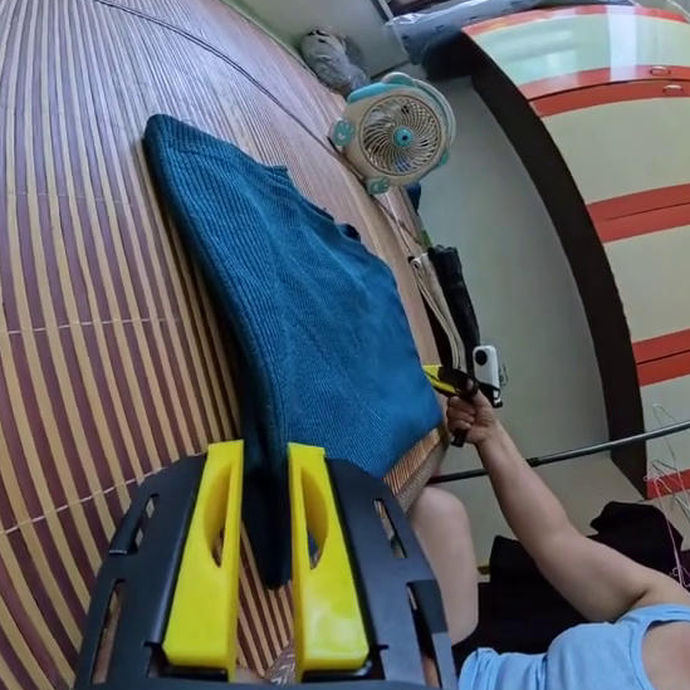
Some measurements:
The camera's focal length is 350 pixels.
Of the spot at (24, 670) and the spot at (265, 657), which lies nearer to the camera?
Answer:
The spot at (24, 670).
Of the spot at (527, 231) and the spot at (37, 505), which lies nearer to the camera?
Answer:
The spot at (37, 505).
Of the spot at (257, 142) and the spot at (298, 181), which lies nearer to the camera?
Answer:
The spot at (257, 142).
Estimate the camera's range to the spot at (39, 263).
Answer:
Roughly 0.167 m.
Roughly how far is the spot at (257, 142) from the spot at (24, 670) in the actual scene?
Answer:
Roughly 0.680 m.
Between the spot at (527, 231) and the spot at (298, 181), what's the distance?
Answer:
Roughly 2.029 m.
